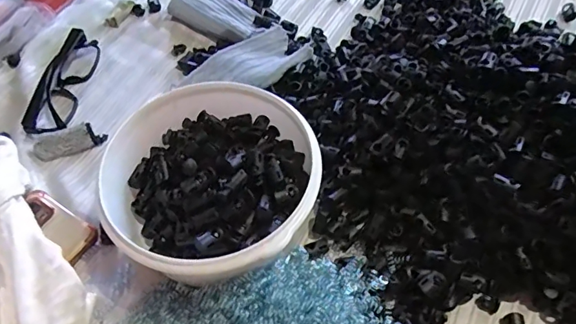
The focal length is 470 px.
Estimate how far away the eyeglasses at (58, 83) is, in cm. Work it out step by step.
Opposite edges: (82, 29), (33, 134)
Actual size: about 12.2 cm
Size in pixels = sqrt((82 - 33)^2 + (134 - 29)^2) = 116 px
Depth = focal length * actual size / size in pixels = 470 * 12.2 / 116 = 49.4 cm
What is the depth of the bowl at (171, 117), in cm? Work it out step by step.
Opposite edges: (96, 183), (320, 183)
Actual size: about 18.0 cm
Size in pixels = 320 - 96 = 224 px
Depth = focal length * actual size / size in pixels = 470 * 18.0 / 224 = 37.8 cm
